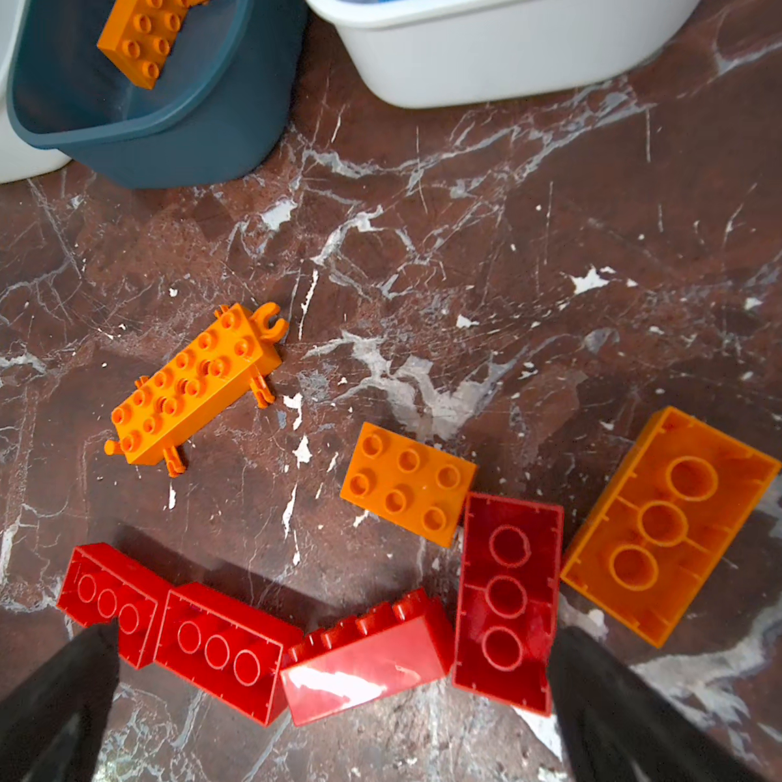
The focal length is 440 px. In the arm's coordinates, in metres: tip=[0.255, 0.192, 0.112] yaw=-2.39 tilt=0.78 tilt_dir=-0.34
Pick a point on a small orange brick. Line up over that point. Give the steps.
Small orange brick: at (408, 484)
Going straight down, the gripper lands at: (422, 568)
Gap right in the picture ≈ 0.000 m
Gap up in the picture ≈ 0.033 m
Picture right, in the arm's axes = (cos(yaw), sin(yaw)) = (cos(-2.39), sin(-2.39)) = (-0.731, -0.683)
Picture up, in the arm's axes = (-sin(yaw), cos(yaw)) = (0.683, -0.731)
Move = gap right · picture right + gap up · picture up = 0.000 · (-0.731, -0.683) + 0.033 · (0.683, -0.731) = (0.023, -0.024) m
Target = tip + move = (0.255, 0.192) + (0.023, -0.024) = (0.278, 0.168) m
Distance to move = √(0.023² + (-0.024)²) = 0.033 m
Lined up before moving (within 0.02 m)? 0.033 ≥ 0.02, so no
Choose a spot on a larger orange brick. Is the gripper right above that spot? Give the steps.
Larger orange brick: at (669, 525)
Going straight down, the gripper lands at: (422, 568)
Gap right in the picture ≈ 0.085 m
Gap up in the picture ≈ 0.019 m
Picture right, in the arm's axes = (cos(yaw), sin(yaw)) = (cos(-2.39), sin(-2.39)) = (-0.731, -0.683)
Picture up, in the arm's axes = (-sin(yaw), cos(yaw)) = (0.683, -0.731)
Move = gap right · picture right + gap up · picture up = 0.085 · (-0.731, -0.683) + 0.019 · (0.683, -0.731) = (-0.049, -0.072) m
Target = tip + move = (0.255, 0.192) + (-0.049, -0.072) = (0.206, 0.120) m
Distance to move = √((-0.049)² + (-0.072)²) = 0.087 m
Lined up (within 0.02 m)? 0.087 ≥ 0.02, so no
